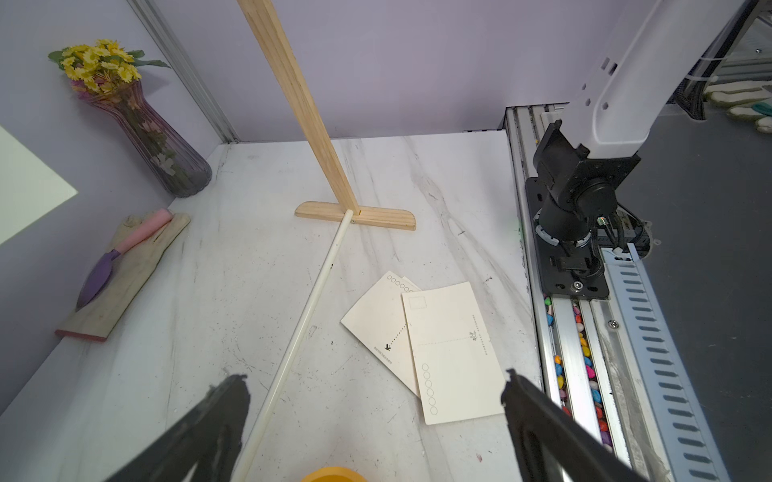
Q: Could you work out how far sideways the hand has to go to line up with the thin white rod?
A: The arm's lateral step to align the jaws with the thin white rod is 11.0 cm to the left.
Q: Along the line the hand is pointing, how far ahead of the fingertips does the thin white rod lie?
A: Looking down the gripper's axis, the fingertips are behind the thin white rod by 18.8 cm.
